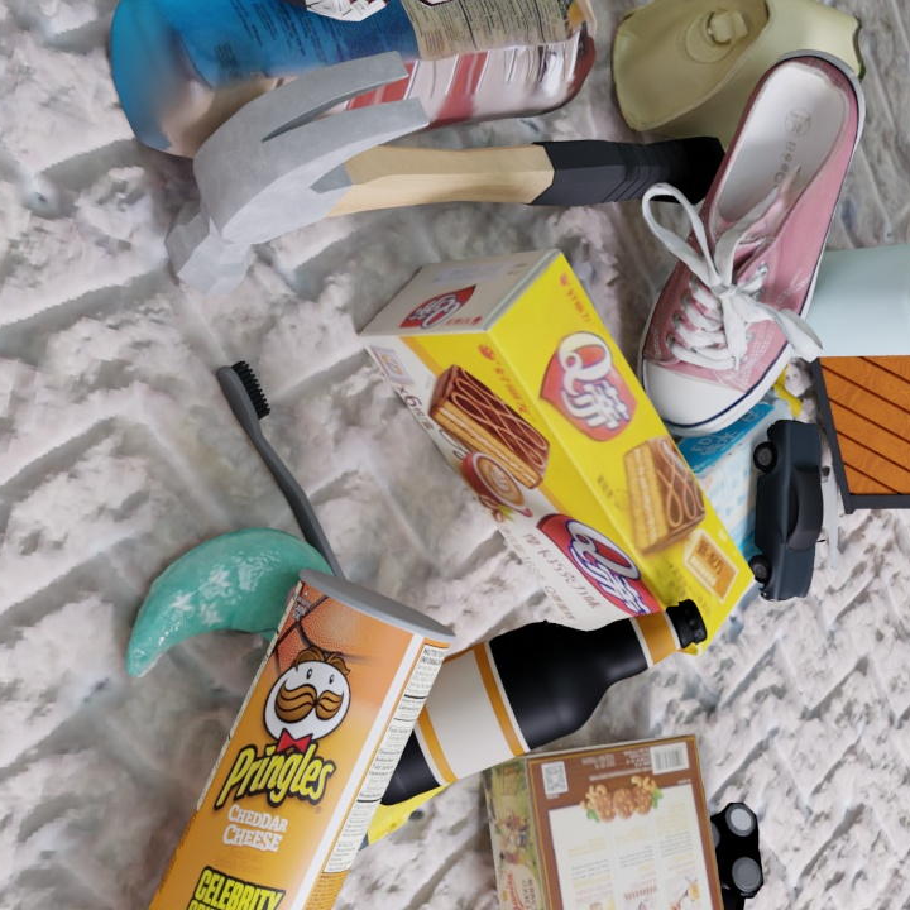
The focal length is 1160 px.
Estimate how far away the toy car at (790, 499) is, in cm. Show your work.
Edges: (789, 420), (783, 600)
Physical span ≈ 11.0 cm
Span in the image = √((789 - 783)² + (600 - 420)²) = 180 px
Distance = focal length · physical span / span in the image = 1160 · 11.0 / 180 = 70.9 cm
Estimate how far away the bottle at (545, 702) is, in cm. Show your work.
Edges: (397, 764), (708, 630)
Physical span ≈ 17.0 cm
Span in the image = √((708 - 397)² + (764 - 630)²) = 339 px
Distance = focal length · physical span / span in the image = 1160 · 17.0 / 339 = 58.2 cm
